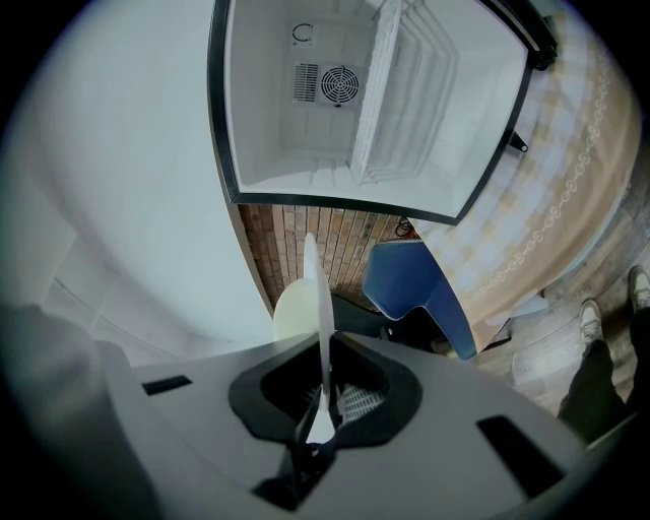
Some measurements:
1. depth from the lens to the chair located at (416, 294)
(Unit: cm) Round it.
About 73 cm from the camera.
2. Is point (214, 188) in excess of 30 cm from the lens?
yes
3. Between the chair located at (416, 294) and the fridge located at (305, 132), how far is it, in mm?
I'd say 842 mm.
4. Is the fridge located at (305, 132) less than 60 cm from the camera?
yes
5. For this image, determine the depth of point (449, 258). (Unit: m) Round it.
It's 0.33 m away.
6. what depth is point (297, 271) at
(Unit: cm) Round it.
It's 107 cm away.
